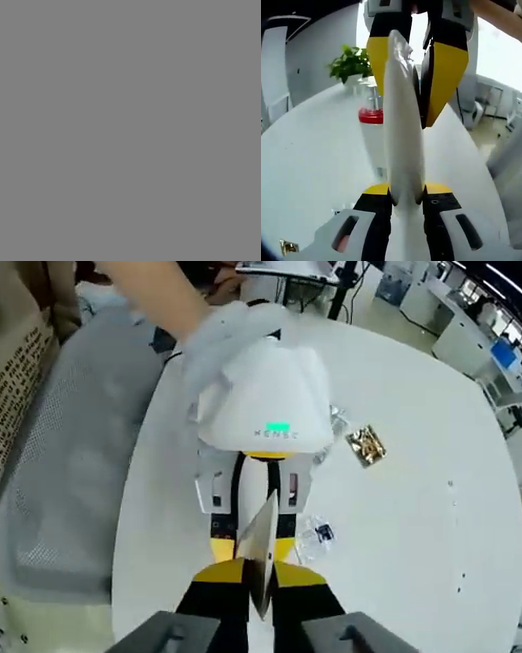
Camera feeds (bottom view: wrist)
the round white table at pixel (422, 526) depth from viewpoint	0.293 m
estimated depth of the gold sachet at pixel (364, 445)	0.349 m
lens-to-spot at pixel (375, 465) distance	0.334 m
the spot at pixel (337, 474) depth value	0.320 m
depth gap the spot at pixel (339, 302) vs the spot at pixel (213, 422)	0.514 m
